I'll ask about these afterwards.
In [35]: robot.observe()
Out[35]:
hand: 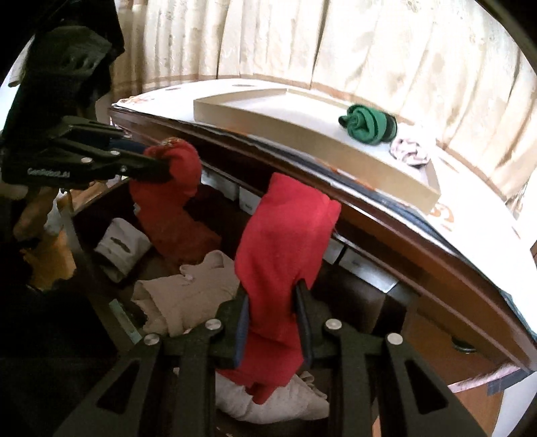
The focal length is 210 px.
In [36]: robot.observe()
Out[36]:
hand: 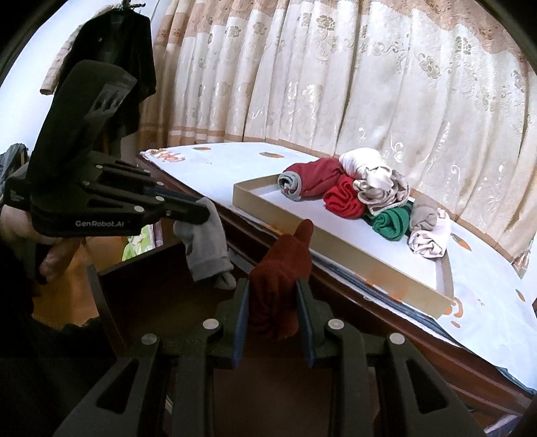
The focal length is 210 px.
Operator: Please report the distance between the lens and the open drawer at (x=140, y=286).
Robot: Around 26.7cm.
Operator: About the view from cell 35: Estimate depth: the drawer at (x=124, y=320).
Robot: Around 12.7cm.
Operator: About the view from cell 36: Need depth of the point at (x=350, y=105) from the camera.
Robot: Around 57.7cm.
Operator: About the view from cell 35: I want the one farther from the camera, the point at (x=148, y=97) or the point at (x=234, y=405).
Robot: The point at (x=148, y=97).
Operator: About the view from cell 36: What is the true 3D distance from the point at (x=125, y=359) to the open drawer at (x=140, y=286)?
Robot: Around 26.7cm.
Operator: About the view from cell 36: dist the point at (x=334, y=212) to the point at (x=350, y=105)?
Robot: Around 51.0cm.
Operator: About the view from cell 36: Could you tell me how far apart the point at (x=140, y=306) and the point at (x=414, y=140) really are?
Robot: Around 80.4cm.
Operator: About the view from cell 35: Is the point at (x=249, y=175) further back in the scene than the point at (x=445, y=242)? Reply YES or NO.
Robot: YES.
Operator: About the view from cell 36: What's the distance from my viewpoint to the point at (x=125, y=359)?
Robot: Around 4.9cm.
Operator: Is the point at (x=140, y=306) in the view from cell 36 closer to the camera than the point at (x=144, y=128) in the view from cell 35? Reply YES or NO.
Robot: YES.
